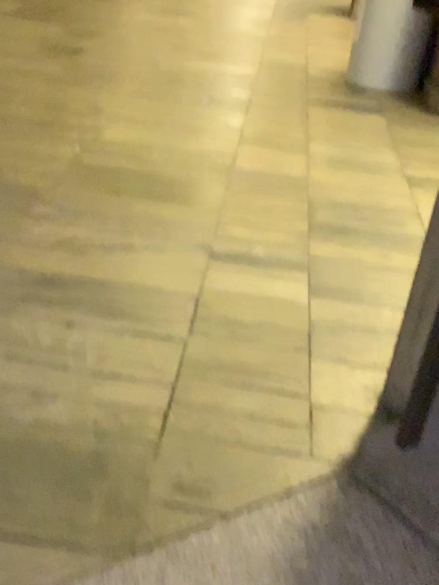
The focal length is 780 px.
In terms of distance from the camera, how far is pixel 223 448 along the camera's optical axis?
1.54 meters

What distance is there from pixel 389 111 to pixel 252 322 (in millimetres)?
2793

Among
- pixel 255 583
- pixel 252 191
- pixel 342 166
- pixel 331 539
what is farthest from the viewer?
pixel 342 166

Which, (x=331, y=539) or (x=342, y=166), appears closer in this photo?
(x=331, y=539)

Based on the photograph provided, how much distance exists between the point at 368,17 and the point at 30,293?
3638mm

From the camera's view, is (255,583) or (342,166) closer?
(255,583)

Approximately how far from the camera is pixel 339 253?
2.53 meters

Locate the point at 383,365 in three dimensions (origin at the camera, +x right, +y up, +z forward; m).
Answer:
(0.40, -0.18, 1.91)

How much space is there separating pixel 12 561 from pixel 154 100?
3166mm

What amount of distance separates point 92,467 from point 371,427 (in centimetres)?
58

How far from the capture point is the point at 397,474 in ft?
4.76

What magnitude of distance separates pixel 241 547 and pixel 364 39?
4.20 metres

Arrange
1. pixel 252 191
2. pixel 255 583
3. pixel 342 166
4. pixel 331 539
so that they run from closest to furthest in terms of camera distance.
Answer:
pixel 255 583, pixel 331 539, pixel 252 191, pixel 342 166

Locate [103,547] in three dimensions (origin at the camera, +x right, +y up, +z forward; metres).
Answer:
(-0.19, -0.42, 1.26)

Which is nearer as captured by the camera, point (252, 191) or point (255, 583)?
point (255, 583)

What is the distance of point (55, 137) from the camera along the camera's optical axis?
329cm

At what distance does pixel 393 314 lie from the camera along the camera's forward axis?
220 centimetres

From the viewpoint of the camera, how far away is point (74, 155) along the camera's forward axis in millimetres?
3094

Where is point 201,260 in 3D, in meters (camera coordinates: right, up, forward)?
(-0.05, 0.10, 2.35)

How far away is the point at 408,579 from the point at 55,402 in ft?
2.52

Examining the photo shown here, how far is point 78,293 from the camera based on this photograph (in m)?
2.05

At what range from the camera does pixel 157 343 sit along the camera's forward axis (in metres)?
1.87

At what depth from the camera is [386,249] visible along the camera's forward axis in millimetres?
2603
